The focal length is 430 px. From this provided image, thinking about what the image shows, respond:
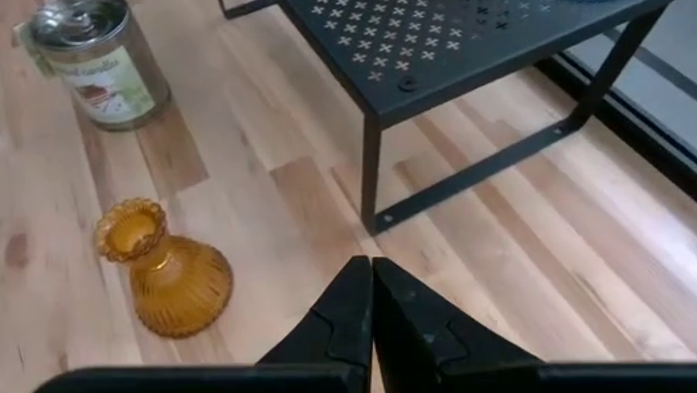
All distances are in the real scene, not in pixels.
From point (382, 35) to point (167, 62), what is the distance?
0.927ft

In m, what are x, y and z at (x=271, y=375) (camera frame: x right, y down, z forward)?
(-0.006, 0.014, 0.034)

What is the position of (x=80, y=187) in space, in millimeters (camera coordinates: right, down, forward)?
(-220, -8, 344)

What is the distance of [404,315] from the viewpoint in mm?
73

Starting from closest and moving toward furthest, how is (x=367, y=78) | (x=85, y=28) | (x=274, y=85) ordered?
(x=367, y=78) < (x=85, y=28) < (x=274, y=85)

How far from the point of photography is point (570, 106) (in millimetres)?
382

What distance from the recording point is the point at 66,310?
0.29m

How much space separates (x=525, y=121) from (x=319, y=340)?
0.36 m

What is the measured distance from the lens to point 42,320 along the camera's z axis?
0.28 metres

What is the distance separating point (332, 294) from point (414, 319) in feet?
0.06

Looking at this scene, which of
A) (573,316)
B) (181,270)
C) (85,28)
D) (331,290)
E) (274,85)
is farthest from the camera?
(274,85)

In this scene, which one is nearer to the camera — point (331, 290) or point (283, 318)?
point (331, 290)

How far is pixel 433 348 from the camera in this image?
0.06m

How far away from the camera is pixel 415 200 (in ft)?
1.09

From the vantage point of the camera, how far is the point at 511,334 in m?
0.28

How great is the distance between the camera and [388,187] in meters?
0.34

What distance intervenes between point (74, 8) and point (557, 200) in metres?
0.40

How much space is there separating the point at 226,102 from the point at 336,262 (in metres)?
0.19

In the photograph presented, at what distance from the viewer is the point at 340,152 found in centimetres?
35.8

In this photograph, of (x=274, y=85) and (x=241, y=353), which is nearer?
(x=241, y=353)

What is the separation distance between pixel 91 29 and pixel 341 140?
0.21m

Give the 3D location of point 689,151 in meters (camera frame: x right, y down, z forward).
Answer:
(0.259, -0.034, 0.331)

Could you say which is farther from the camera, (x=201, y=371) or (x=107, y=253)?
(x=107, y=253)
